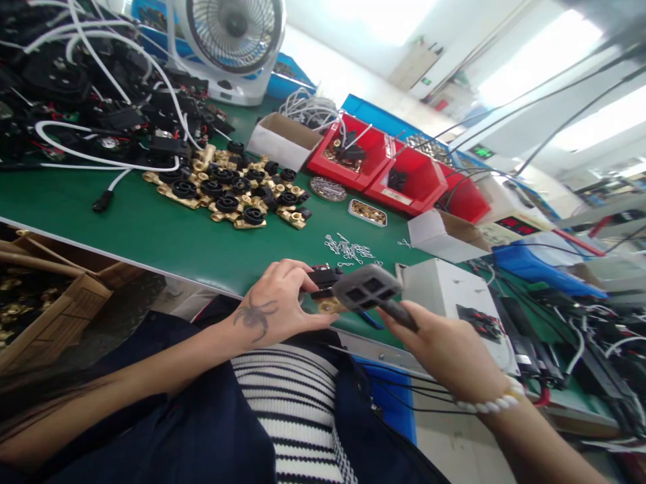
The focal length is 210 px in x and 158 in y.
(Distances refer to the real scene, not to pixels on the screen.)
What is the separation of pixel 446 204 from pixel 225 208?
673 mm

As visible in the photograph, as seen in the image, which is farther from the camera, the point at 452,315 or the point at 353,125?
the point at 353,125

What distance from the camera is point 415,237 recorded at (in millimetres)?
572

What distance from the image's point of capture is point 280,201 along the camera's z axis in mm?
381

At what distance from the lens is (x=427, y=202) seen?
60.2 cm

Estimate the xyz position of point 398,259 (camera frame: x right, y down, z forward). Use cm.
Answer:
(15.1, 5.0, 49.6)

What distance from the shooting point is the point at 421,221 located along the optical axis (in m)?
0.587

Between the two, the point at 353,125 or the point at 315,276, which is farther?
the point at 353,125

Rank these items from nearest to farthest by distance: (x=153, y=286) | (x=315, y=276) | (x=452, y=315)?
(x=315, y=276)
(x=452, y=315)
(x=153, y=286)

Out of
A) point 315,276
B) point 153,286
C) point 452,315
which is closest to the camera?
point 315,276

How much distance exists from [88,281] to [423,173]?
2.990ft

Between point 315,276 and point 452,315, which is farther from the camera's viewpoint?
point 452,315

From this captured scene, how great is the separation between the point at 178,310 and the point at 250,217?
360 mm

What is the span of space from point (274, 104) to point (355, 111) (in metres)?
0.426

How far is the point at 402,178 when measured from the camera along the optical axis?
0.734 meters

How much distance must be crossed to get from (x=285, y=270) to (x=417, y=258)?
39.2 centimetres

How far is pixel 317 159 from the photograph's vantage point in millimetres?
500

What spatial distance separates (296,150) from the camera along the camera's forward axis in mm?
456

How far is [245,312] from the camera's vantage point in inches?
7.52

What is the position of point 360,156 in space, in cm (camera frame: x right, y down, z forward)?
(8.8, -29.3, 60.5)

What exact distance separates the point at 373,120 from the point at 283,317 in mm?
1137

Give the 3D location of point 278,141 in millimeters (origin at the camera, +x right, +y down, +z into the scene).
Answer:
(-96, -274, 441)

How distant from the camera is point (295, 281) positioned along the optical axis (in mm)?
219
